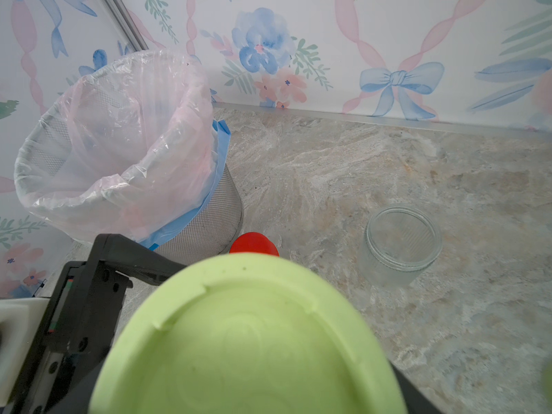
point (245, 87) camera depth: 66.1 cm
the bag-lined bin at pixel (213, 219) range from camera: 37.6 cm
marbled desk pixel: (400, 160)
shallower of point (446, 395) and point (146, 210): Point (146, 210)
